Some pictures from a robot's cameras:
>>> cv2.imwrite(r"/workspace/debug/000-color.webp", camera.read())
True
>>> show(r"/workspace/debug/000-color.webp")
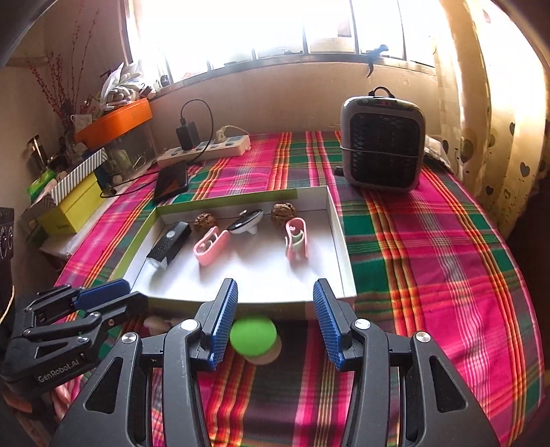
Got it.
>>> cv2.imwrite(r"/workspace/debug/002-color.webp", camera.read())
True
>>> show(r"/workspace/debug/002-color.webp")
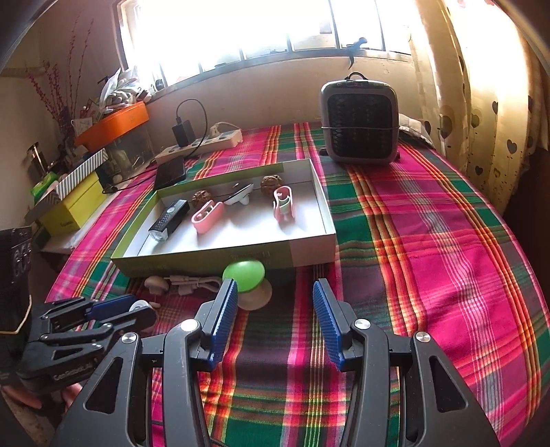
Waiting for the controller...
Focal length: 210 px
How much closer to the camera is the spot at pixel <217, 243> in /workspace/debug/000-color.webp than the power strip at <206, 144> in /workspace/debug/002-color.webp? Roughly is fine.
25 cm
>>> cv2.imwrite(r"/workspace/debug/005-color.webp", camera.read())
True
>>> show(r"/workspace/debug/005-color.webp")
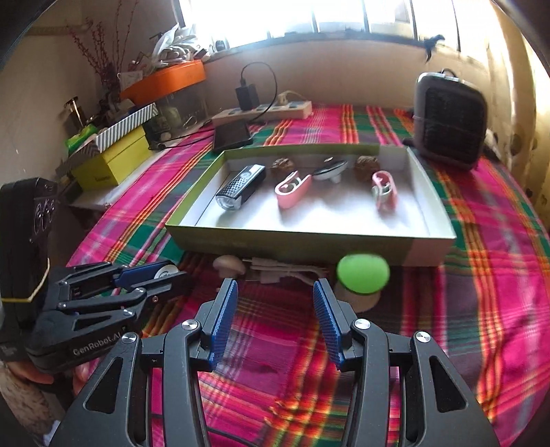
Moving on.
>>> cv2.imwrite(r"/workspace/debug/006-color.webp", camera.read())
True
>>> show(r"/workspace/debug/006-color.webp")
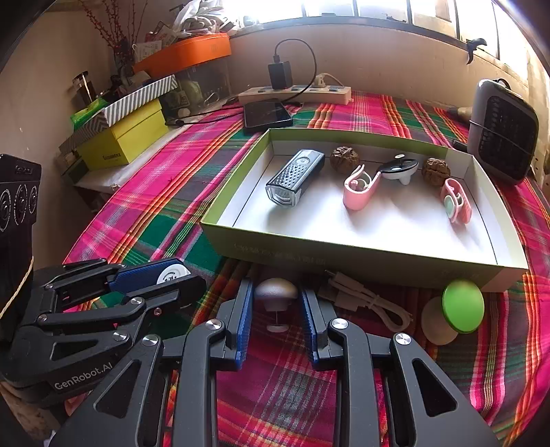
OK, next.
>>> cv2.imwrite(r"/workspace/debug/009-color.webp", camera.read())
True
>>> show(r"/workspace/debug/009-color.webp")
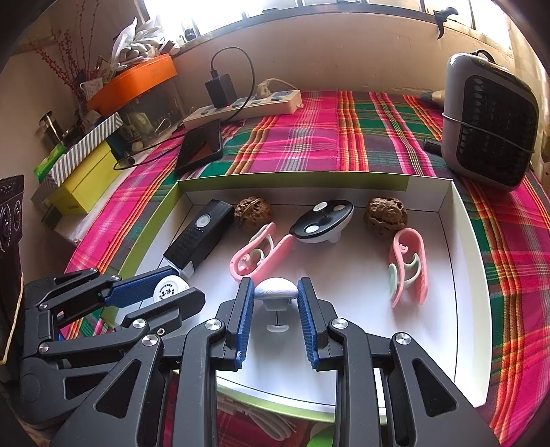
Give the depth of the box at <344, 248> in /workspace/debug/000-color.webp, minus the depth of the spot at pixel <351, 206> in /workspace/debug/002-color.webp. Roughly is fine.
-7 cm
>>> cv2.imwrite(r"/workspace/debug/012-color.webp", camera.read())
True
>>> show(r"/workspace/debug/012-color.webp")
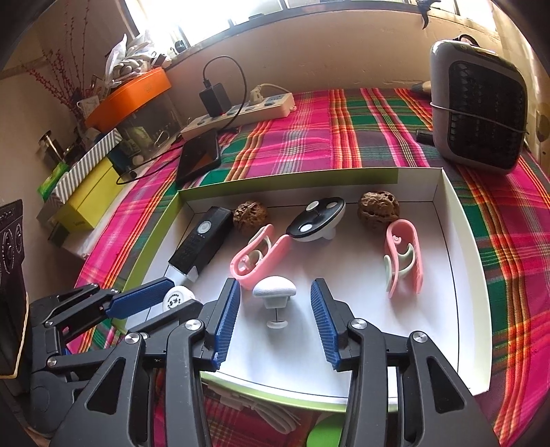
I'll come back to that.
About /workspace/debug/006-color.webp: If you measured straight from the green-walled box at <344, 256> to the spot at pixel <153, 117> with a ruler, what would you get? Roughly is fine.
49 cm
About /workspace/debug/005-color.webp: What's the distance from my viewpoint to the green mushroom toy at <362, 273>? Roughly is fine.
12 cm
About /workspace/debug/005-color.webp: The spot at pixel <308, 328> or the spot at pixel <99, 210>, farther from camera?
the spot at pixel <99, 210>
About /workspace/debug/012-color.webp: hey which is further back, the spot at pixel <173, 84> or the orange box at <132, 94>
the spot at pixel <173, 84>
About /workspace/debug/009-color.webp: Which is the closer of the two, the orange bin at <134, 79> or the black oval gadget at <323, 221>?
the black oval gadget
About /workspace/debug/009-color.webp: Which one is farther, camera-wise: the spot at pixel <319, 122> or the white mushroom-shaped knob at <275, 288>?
the spot at pixel <319, 122>
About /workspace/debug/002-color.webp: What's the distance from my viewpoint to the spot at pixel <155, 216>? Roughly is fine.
29 cm
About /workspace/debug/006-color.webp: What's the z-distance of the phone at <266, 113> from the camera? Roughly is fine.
33 cm
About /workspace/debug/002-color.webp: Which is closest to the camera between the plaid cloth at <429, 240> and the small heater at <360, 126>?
the plaid cloth
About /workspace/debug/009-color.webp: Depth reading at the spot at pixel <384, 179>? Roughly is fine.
14 cm
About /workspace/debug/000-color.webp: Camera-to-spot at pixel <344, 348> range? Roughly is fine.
7 cm
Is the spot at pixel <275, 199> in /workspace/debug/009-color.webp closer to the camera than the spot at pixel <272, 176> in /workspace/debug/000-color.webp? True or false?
true
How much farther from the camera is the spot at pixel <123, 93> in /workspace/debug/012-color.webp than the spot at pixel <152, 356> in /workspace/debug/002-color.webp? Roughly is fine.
26 cm
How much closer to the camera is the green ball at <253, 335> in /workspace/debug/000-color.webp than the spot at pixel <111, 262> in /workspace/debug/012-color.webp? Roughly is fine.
10 cm
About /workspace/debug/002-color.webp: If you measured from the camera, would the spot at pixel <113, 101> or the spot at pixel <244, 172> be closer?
the spot at pixel <244, 172>
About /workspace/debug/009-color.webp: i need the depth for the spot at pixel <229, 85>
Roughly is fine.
35 cm
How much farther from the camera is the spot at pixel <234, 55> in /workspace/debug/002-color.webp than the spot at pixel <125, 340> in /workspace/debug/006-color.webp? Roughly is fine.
40 cm
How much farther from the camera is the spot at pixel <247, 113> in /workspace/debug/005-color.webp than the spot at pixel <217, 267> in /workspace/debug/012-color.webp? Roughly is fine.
29 cm
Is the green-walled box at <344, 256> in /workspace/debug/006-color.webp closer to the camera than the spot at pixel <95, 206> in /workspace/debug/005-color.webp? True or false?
true
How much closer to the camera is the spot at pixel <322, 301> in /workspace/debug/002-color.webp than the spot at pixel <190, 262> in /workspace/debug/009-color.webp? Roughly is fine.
5 cm
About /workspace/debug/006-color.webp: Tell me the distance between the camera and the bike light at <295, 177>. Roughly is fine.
17 cm
